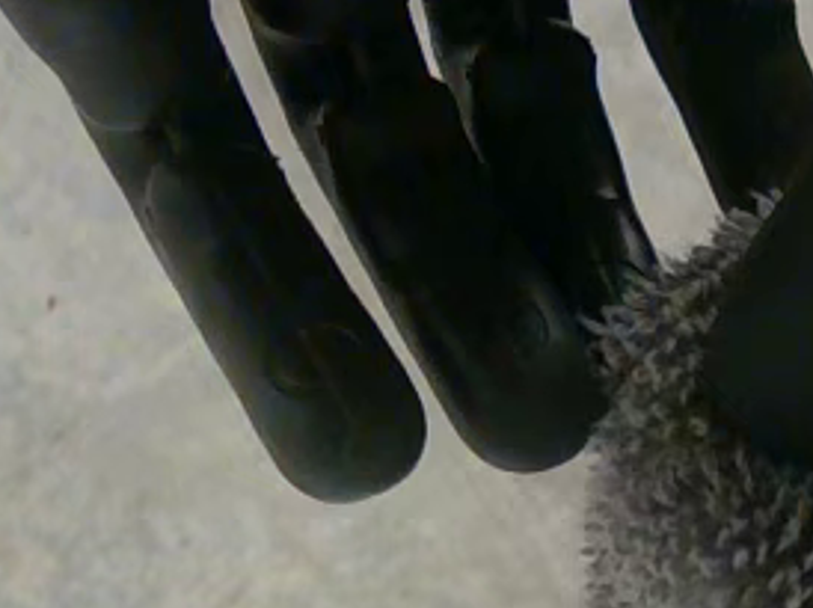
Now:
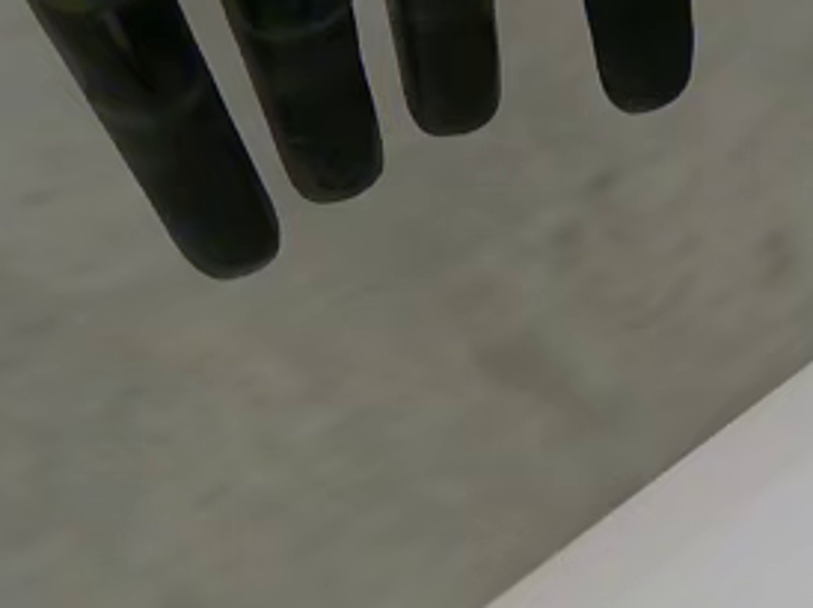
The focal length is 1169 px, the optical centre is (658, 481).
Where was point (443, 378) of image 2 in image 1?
[461, 478]
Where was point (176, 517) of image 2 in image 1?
out of view
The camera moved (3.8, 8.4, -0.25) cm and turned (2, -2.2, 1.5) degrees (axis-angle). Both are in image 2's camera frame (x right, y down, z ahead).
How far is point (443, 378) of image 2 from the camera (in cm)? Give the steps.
Match in image 1: (461, 478)
Lens distortion: small
Corrected for the turn = (461, 478) rotated by (-2, 2.2, -1.5) degrees = (507, 523)
Parallax in y = 523 - 378 = 145 px
Pixels from centre = 523 - 481 = 42 px
Depth = (focal length · move down - pixels from centre · move ahead) / parallax = (1169 · 8.4 - 42 · (-0.25)) / 145 = (9819.6 - (-10.5)) / 145 = 9830.1 / 145 = 67.8 cm
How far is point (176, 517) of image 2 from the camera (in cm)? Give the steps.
Match in image 1: out of view, so can't triangulate
Depth ≈ 62.9 cm
